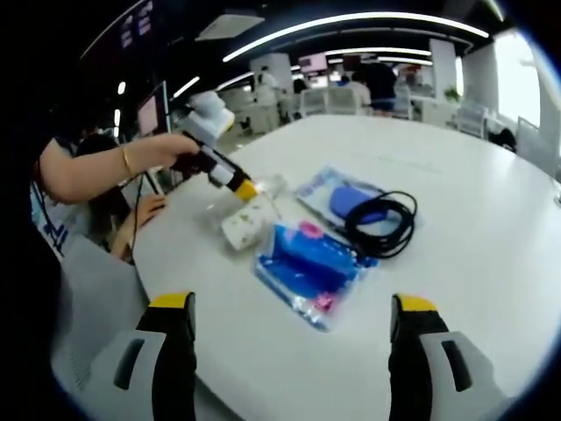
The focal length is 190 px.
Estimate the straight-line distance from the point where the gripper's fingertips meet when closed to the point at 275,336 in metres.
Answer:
0.089

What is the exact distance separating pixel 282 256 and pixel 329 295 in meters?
0.077

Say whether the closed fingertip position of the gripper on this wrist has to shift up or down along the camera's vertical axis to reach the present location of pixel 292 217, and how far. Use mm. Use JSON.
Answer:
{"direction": "up", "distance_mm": 51}

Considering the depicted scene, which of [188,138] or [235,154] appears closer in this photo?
[188,138]

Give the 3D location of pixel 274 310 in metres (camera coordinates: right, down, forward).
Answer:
(-0.017, 0.110, 0.195)

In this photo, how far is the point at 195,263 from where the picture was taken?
0.274 metres

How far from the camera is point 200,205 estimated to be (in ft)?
1.384

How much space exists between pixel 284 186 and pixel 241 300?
247 mm

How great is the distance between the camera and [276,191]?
0.368 metres

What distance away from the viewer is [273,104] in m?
3.108

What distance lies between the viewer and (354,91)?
6.577ft

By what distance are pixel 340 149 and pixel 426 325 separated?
1.750 ft

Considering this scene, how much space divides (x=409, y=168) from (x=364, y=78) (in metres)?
2.603

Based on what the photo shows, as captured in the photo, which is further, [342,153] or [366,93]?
[366,93]

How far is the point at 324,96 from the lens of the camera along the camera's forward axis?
2509 mm

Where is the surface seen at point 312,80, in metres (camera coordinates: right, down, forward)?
(0.440, -2.557, 2.874)

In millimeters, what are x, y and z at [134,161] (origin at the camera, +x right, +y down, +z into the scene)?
(-238, -81, 205)

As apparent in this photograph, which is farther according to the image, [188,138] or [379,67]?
[379,67]

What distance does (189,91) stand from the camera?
13.031ft

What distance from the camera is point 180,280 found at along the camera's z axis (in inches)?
9.84

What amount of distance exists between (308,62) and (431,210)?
11.955 feet

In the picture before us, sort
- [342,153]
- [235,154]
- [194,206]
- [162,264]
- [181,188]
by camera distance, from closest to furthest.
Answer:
[162,264]
[194,206]
[342,153]
[181,188]
[235,154]

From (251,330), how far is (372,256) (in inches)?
6.63

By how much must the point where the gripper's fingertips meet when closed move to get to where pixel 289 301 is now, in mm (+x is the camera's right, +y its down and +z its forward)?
(-11, 44, 69)

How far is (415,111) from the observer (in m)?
2.054

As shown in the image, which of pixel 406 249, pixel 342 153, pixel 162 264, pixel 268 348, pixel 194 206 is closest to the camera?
pixel 268 348

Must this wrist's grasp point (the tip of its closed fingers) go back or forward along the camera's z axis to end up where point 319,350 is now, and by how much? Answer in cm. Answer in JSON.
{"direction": "forward", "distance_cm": 2.1}
